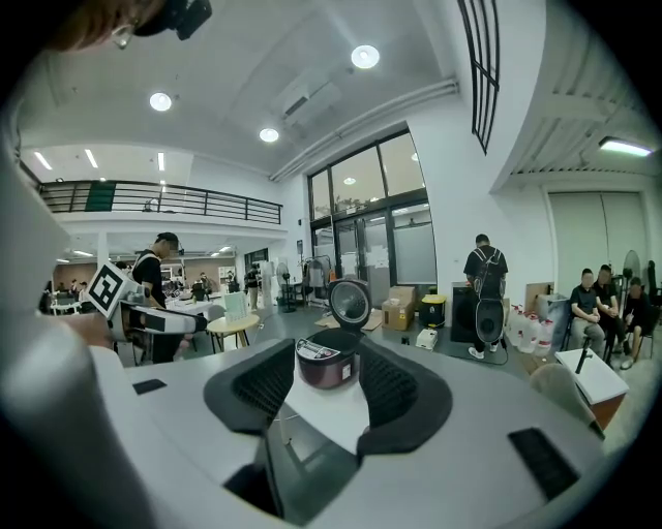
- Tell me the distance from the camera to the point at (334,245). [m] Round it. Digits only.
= 4.4
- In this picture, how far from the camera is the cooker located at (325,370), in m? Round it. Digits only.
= 0.5
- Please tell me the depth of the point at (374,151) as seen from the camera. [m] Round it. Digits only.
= 3.6
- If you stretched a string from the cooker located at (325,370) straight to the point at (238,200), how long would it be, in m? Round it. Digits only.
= 5.1
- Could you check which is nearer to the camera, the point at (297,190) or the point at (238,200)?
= point at (238,200)
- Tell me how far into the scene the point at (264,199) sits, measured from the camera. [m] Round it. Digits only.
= 4.9
